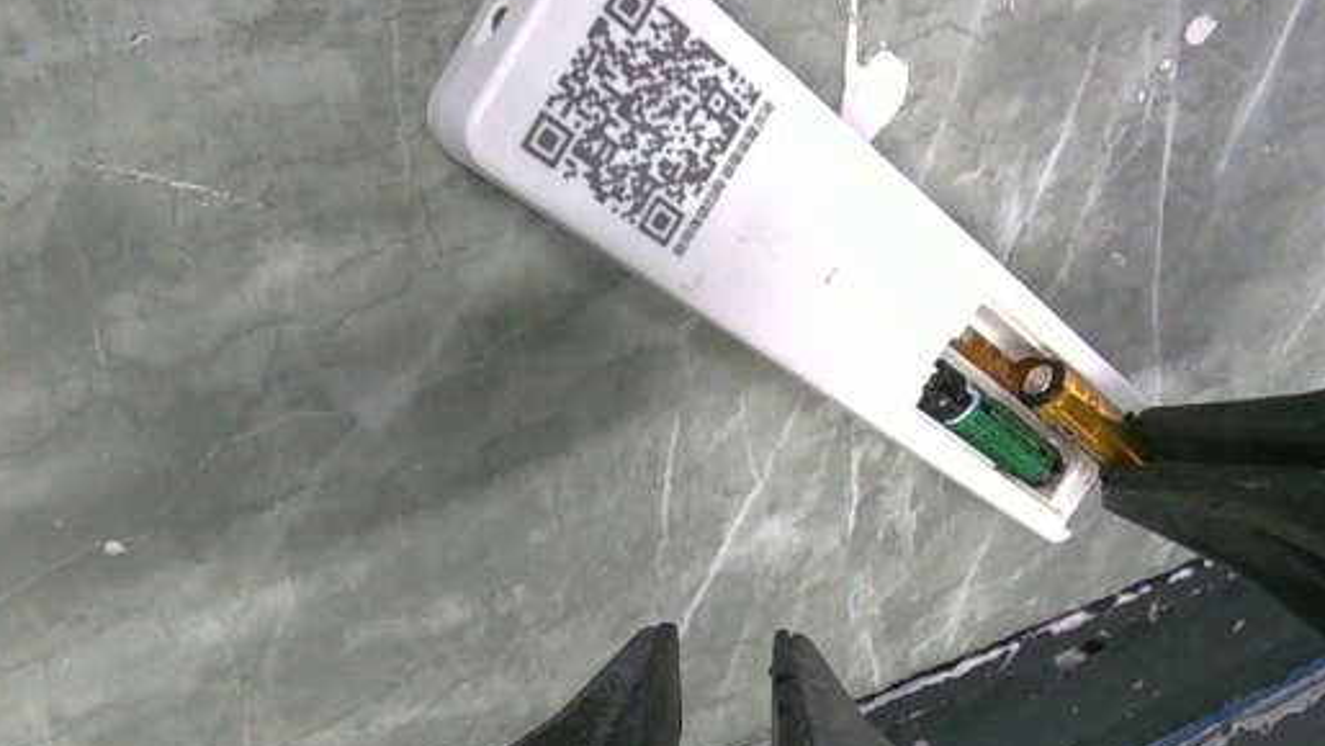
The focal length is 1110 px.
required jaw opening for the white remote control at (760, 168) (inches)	1.4
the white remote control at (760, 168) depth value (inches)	6.2
